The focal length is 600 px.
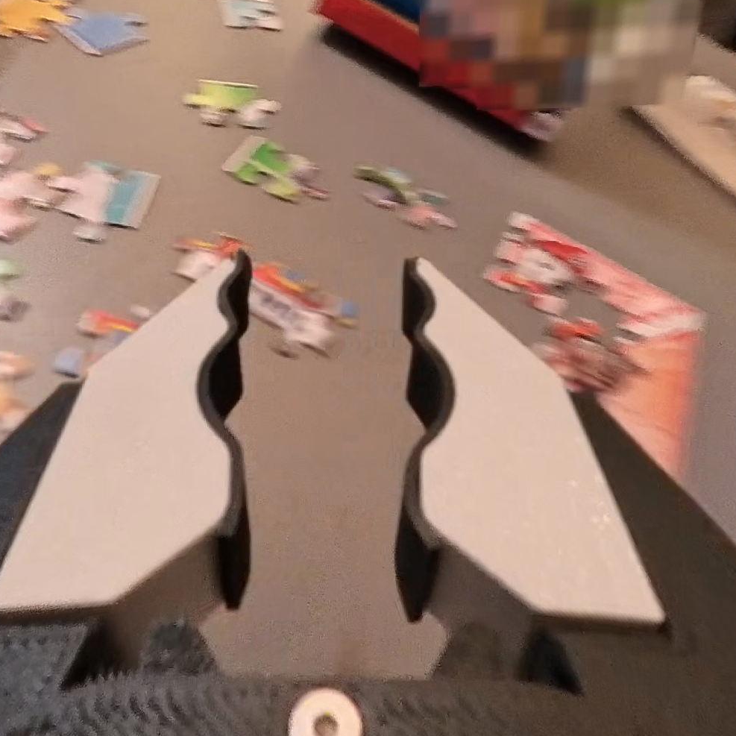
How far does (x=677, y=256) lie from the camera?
38.6 cm

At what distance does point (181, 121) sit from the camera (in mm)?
312

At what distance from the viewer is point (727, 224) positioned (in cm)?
42.4

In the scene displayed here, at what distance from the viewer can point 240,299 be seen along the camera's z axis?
0.405ft

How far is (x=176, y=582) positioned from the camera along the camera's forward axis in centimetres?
6.8

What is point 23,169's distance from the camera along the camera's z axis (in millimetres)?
263

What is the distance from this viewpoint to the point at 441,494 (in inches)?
3.08
